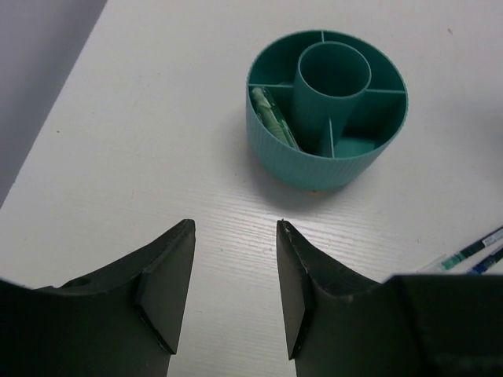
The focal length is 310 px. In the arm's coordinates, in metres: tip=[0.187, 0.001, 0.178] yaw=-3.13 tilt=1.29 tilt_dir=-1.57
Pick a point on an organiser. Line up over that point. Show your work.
Organiser: pixel (314, 166)
Going straight down, the gripper lands at: (232, 275)
Error right in the image ≈ 0.068 m
Error up in the image ≈ 0.081 m
Image right, in the arm's axes = (cos(yaw), sin(yaw)) = (cos(-3.13), sin(-3.13)) = (-1.000, -0.012)
Image up, in the arm's axes = (-sin(yaw), cos(yaw)) = (0.012, -1.000)
Move = error right × image right + error up × image up = 0.068 × (-1.000, -0.012) + 0.081 × (0.012, -1.000) = (-0.067, -0.082) m
Target = tip + move = (0.187, 0.001) + (-0.067, -0.082) = (0.120, -0.081) m
Length of the move = √((-0.067)² + (-0.082)²) = 0.106 m
Lined up before moving (within 0.02 m)? 0.106 ≥ 0.02, so no
